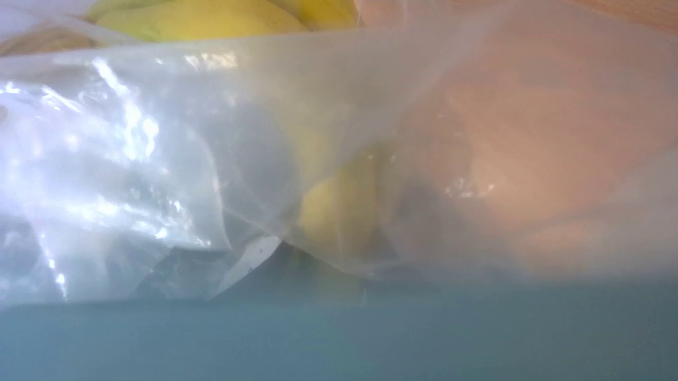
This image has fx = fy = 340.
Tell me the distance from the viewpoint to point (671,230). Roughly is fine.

Approx. 16 cm

